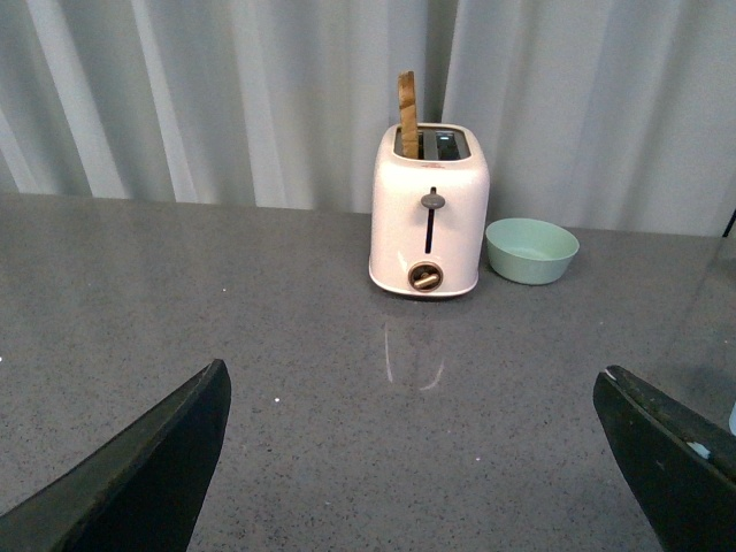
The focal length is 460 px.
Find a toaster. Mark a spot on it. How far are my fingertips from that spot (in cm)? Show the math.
Where the fingertips would meet: pixel (407, 379), depth ~ 10.2 cm
Toaster: pixel (430, 198), depth ~ 46.1 cm
Ahead = object depth - fingertip depth = 46.1 - 10.2 = 35.9 cm
Right of the fingertips ~ 5.4 cm
Down from the fingertips ~ -10.6 cm
Total distance = sqrt(ahead**2 + right**2 + down**2) = sqrt(35.9**2 + 5.4**2 + (-10.6)**2) = 37.8 cm
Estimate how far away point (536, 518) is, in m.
0.326
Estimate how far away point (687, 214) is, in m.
0.722
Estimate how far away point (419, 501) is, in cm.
33.5
